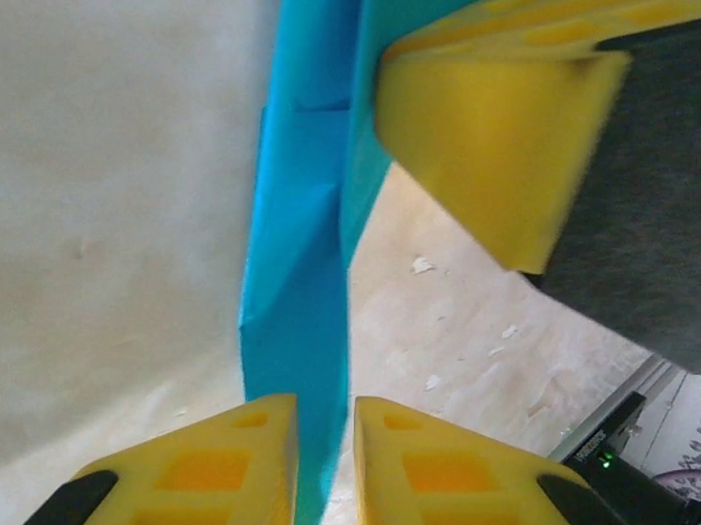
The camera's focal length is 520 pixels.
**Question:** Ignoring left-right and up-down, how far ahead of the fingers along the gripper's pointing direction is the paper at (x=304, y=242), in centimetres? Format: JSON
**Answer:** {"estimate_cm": 2.3}

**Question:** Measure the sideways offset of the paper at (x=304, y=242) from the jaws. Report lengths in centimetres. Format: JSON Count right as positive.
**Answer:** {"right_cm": -0.5}

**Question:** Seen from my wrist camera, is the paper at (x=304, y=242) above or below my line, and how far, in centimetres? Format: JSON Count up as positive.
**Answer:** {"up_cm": 2.5}

